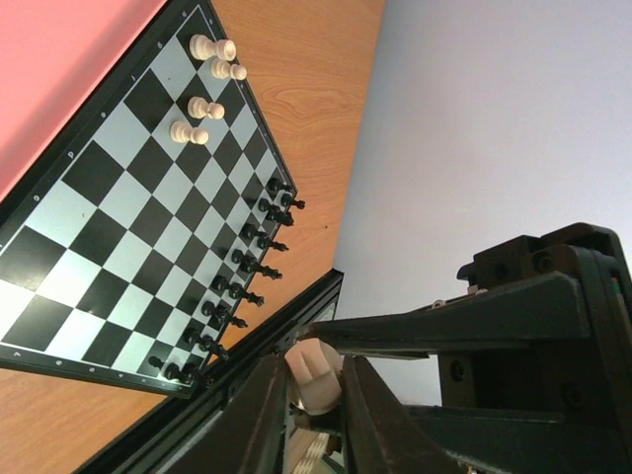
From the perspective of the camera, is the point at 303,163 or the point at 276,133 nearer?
the point at 276,133

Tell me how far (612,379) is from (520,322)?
0.090 feet

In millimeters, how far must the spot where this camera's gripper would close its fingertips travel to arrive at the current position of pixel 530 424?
55

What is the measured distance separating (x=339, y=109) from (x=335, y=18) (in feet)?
0.424

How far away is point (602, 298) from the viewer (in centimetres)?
11.1

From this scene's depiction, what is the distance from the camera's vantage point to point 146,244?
300mm

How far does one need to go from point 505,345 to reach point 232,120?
30.3 cm

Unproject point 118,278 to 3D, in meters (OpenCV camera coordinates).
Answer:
(-0.144, 0.030, 0.285)

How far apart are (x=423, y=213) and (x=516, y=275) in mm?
629

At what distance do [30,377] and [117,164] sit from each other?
0.158m

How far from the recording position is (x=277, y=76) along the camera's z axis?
1.380 ft

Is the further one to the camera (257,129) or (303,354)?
(257,129)

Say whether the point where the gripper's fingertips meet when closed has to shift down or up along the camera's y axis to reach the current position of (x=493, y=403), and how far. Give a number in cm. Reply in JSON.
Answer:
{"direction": "down", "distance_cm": 2.6}

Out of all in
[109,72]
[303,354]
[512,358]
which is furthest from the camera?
[109,72]

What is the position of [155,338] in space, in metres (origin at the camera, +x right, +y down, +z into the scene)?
(-0.139, 0.088, 0.342)

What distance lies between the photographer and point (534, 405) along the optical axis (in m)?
0.128

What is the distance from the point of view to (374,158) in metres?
0.772

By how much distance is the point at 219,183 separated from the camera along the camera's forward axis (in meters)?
0.358

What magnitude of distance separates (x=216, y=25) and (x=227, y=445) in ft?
1.045

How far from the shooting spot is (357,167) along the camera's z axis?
2.595 feet

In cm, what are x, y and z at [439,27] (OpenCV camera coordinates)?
(22.2, -36.9, 66.7)

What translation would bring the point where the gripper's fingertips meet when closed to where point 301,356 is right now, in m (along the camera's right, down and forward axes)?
(-0.003, -0.007, -0.006)

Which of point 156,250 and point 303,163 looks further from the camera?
point 303,163

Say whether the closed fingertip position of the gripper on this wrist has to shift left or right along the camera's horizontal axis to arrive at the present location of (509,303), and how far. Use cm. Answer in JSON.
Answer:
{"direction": "right", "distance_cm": 5.4}

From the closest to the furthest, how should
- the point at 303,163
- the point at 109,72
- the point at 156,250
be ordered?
the point at 109,72
the point at 156,250
the point at 303,163

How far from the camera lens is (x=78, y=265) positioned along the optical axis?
0.252 metres

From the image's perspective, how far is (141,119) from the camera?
263 millimetres
